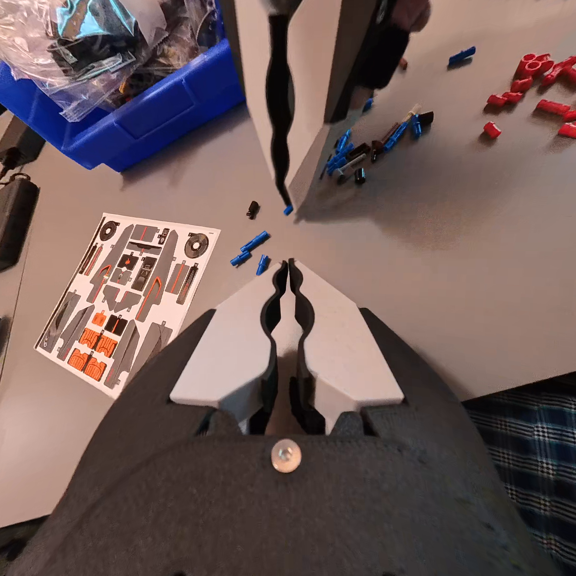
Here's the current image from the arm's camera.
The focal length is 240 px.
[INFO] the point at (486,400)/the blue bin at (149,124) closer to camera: The point at (486,400).
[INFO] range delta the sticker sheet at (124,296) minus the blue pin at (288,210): 1.5 inches.
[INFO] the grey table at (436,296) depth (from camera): 5.3 inches.
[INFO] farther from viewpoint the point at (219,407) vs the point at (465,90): The point at (465,90).
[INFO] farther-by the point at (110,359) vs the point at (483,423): 1.9 inches.
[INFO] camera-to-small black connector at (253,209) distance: 7.6 inches.
